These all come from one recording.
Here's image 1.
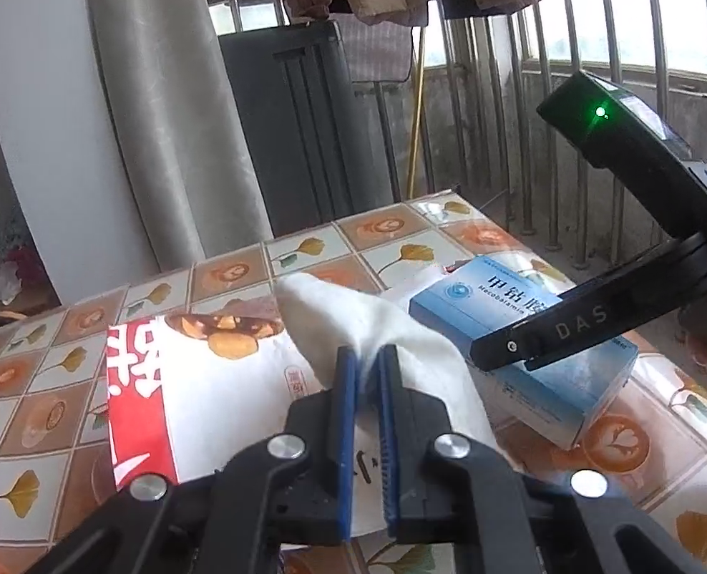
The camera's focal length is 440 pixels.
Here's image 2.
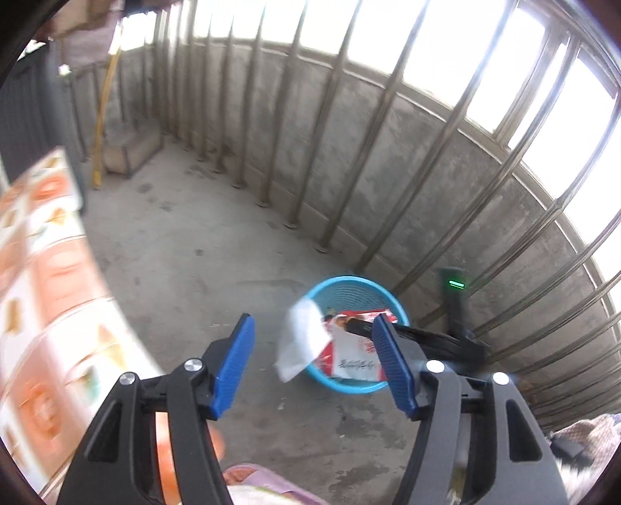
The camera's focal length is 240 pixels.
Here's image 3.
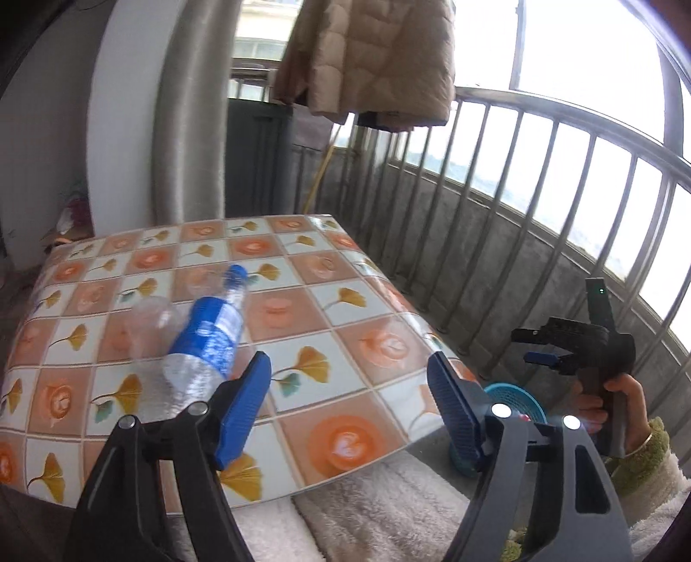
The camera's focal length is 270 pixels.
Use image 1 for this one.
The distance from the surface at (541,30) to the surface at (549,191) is 0.503 m.
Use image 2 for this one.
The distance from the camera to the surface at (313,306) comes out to 0.444 m.
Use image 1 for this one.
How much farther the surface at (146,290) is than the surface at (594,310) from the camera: 0.375 m.
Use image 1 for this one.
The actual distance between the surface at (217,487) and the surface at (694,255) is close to 0.141 m.
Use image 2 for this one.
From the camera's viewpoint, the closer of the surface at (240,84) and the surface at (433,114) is the surface at (433,114).
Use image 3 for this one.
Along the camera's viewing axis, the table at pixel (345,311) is 0.350 m out.
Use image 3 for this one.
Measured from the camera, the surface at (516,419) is 0.064 m away.
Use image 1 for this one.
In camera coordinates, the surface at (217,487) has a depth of 0.070 m.
